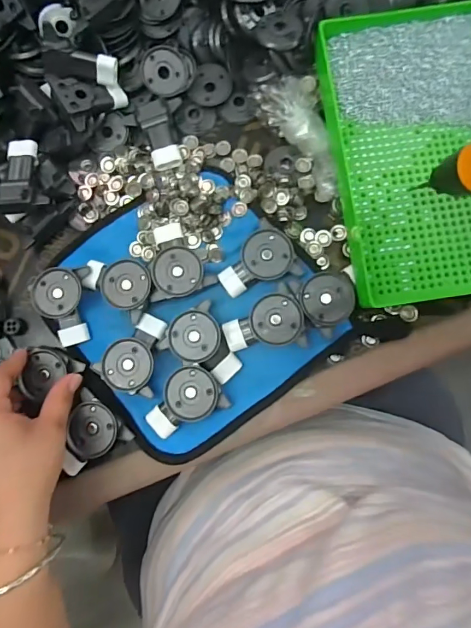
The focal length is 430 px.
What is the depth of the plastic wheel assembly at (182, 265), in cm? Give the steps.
Edges: (177, 222), (177, 298)
True size ~ 6.6 cm
Size in pixels = 298 - 222 = 76 px
Depth = focal length * true size / size in pixels = 430 * 6.6 / 76 = 37.3 cm
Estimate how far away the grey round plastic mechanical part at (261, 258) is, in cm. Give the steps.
Edges: (225, 290), (288, 237)
True size ~ 7.1 cm
Size in pixels = sqrt((288 - 225)**2 + (290 - 237)**2) = 82 px
Depth = focal length * true size / size in pixels = 430 * 7.1 / 82 = 37.2 cm
